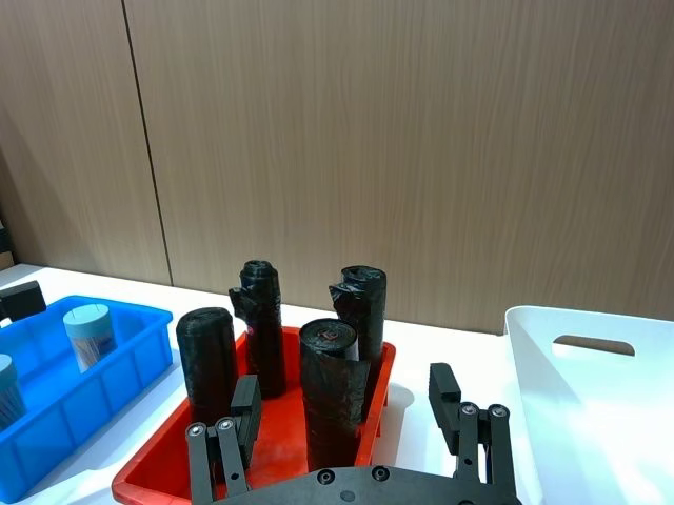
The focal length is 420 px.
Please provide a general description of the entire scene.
A white surface stands before a wood-grain panel and holds a blue bin, a red bin and a white bin. Four upright black rolls are gathered at the red bin, while small lidded containers are visible on the left. Black gripper parts extend into view from the bottom edge.
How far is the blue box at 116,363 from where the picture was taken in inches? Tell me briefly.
I'd estimate 17.7 inches.
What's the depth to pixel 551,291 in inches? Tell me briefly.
The depth is 22.2 inches.
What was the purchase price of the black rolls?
The price of the black rolls cannot be determined from the photo.
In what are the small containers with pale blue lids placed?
The small containers with pale blue lids are in the blue bin.
